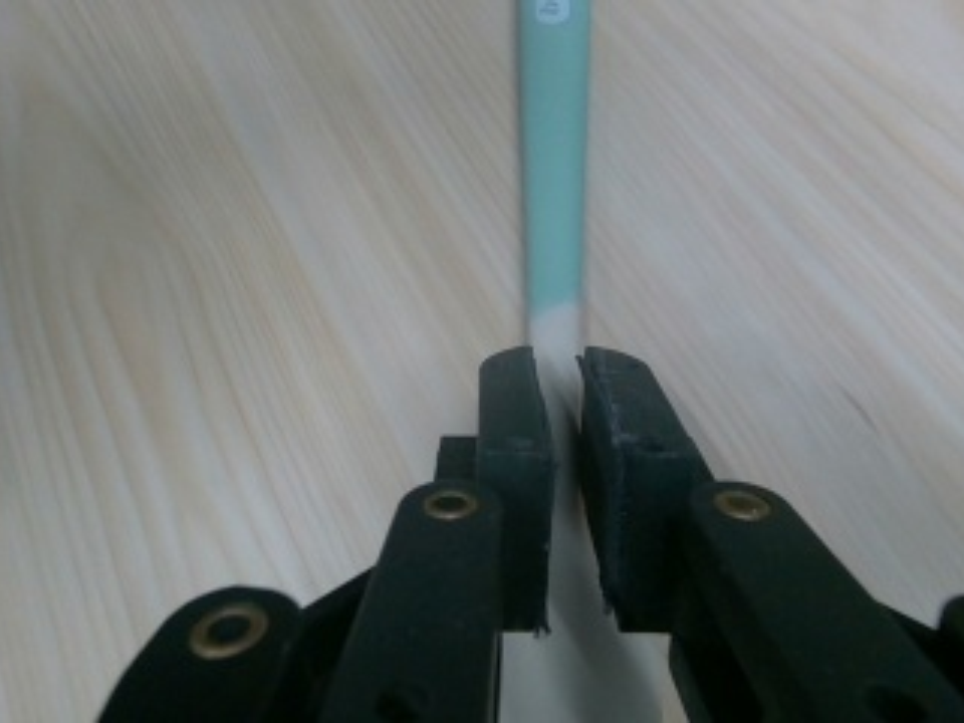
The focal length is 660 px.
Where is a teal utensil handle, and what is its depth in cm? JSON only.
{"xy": [558, 272], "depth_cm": 12.1}
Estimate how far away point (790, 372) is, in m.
0.12
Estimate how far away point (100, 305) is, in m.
0.13
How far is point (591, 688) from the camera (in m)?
0.10
